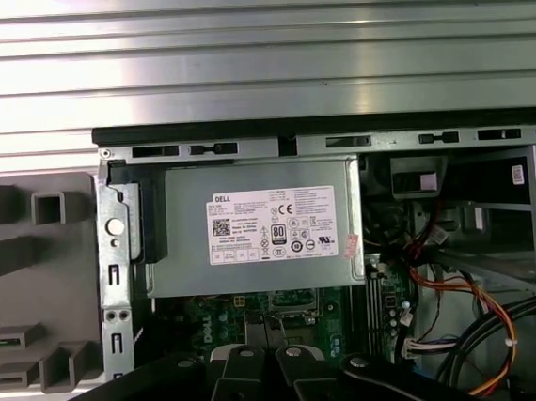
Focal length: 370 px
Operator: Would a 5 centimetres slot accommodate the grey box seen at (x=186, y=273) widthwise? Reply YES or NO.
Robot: NO
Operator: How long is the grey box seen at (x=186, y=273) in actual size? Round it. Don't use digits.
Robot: Twelve centimetres
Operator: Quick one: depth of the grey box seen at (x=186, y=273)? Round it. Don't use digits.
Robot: Twenty-two centimetres
